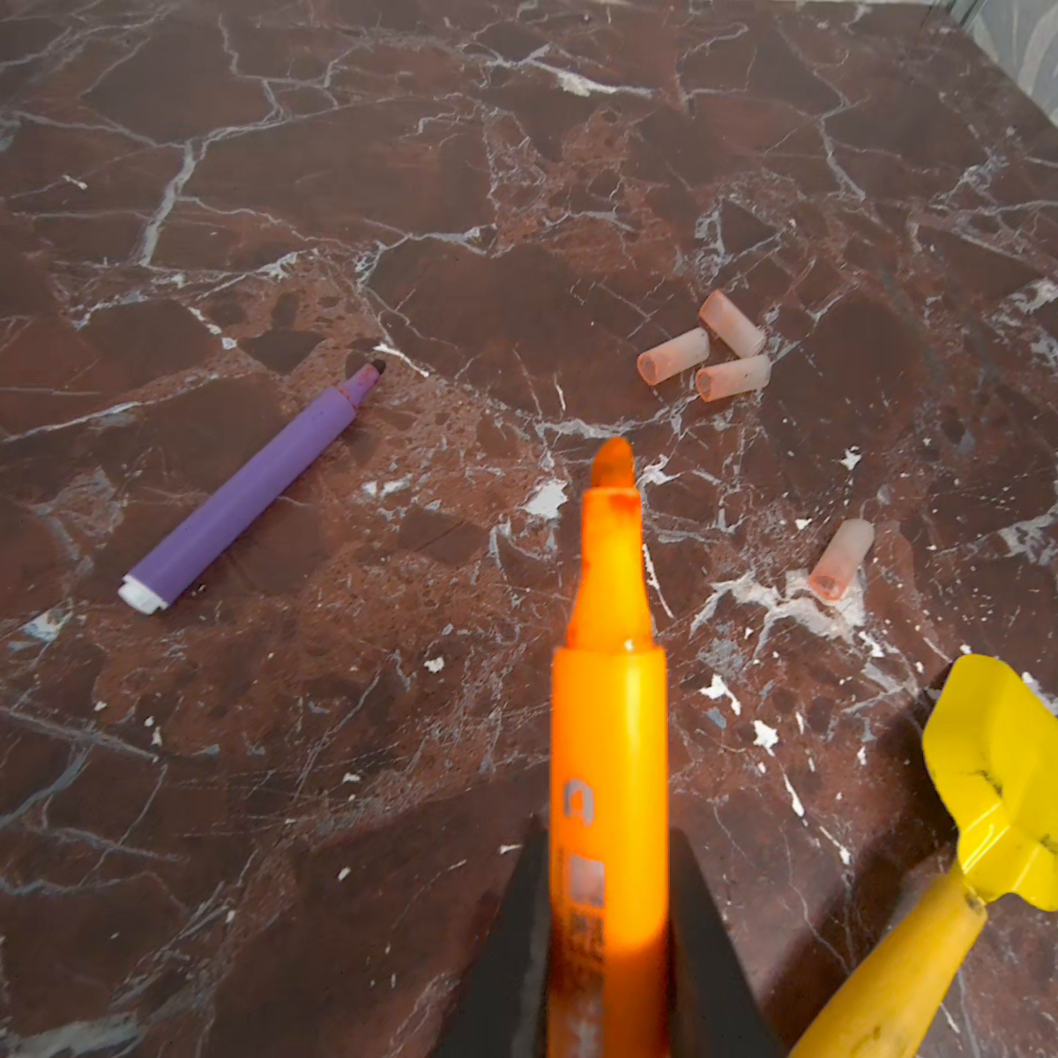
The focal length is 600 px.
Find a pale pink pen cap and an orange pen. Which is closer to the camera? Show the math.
Pale pink pen cap: at (845, 553), depth ≈ 26.3 cm
Orange pen: at (610, 663), depth ≈ 6.9 cm
Depths: 6.9 < 26.3
Closer: orange pen
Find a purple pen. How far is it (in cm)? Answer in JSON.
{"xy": [204, 534], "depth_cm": 20.4}
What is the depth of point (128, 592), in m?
0.191
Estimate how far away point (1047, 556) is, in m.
0.301
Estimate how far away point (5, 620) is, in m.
0.192
